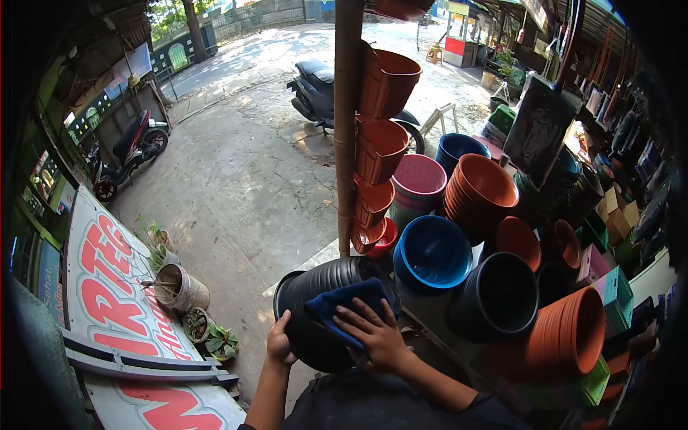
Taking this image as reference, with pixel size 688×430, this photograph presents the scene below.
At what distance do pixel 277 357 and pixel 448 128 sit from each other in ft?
10.112

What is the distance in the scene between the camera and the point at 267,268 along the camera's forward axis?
1.557 m

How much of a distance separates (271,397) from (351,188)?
56.5cm

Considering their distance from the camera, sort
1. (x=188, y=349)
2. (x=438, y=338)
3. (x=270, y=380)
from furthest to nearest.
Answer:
(x=188, y=349)
(x=438, y=338)
(x=270, y=380)

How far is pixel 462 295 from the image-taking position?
66.9 cm

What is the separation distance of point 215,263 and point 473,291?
1.738m

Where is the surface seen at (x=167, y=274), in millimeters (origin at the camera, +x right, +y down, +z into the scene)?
(-1317, 418, 1199)

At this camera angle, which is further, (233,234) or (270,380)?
(233,234)

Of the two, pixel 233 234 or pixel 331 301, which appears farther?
pixel 233 234

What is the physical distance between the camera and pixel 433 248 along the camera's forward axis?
0.881 meters

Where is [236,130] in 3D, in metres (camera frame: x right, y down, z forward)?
(-1.496, -1.197, 2.608)

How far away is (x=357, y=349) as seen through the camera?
1.091ft

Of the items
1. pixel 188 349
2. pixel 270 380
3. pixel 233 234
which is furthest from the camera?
pixel 233 234

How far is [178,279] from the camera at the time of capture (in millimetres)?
1247

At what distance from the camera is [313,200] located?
194.8 centimetres

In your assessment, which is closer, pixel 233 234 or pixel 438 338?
pixel 438 338

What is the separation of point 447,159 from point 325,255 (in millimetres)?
1084

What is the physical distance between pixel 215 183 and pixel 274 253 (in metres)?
1.146

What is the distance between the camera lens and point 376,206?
0.712 meters

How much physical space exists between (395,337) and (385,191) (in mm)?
434

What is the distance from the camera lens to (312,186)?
203.0 cm

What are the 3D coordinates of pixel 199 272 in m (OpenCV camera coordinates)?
(-1.220, 0.458, 1.509)

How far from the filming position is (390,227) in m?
1.020
